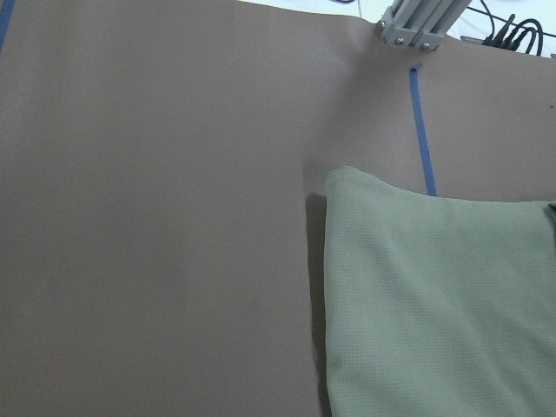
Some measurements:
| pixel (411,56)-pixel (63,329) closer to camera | pixel (63,329) |
